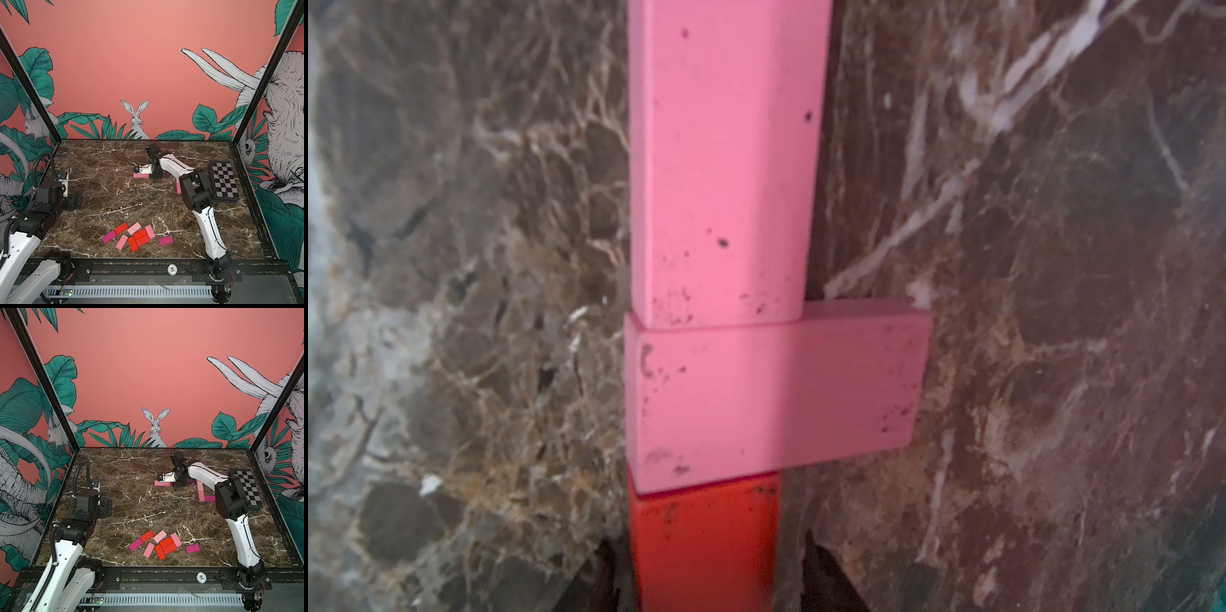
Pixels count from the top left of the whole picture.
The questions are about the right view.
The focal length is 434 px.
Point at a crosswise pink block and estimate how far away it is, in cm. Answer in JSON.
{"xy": [773, 392], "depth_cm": 8.3}
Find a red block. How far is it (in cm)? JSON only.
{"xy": [704, 578], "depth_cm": 8.9}
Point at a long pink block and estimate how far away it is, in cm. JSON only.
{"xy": [726, 124], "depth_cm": 6.6}
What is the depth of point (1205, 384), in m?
0.158
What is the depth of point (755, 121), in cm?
6.8
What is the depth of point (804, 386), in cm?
8.5
